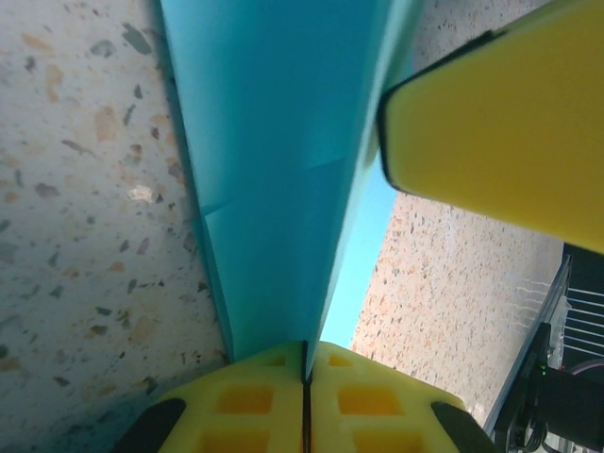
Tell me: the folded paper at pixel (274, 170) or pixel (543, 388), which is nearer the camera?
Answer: folded paper at pixel (274, 170)
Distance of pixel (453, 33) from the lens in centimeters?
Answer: 15.2
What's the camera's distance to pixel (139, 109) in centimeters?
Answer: 6.1
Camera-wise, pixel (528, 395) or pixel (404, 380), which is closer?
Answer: pixel (404, 380)
